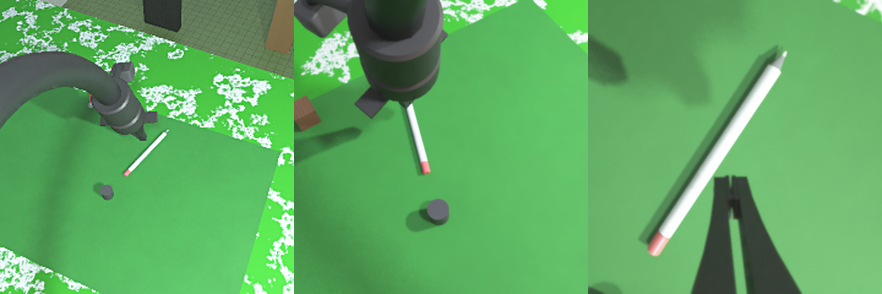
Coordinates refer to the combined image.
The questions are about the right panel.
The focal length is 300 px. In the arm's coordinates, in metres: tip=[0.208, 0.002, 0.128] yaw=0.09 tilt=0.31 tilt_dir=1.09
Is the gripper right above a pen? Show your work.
Pen: pixel (716, 155)
Spot straight below the gripper: (709, 156)
Error right in the image ≈ 0.004 m
Error up in the image ≈ 0.002 m
Image right, in the arm's axes = (cos(yaw), sin(yaw)) = (cos(0.09), sin(0.09)) = (0.996, 0.090)
Image up, in the arm's axes = (-sin(yaw), cos(yaw)) = (-0.090, 0.996)
Move = error right × image right + error up × image up = 0.004 × (0.996, 0.090) + 0.002 × (-0.090, 0.996) = (0.004, 0.002) m
Goal = tip + move = (0.208, 0.002) + (0.004, 0.002) = (0.212, 0.004) m
Length of the move = √(0.004² + 0.002²) = 0.004 m
Lined up (within 0.02 m)? 0.004 < 0.02, so yes
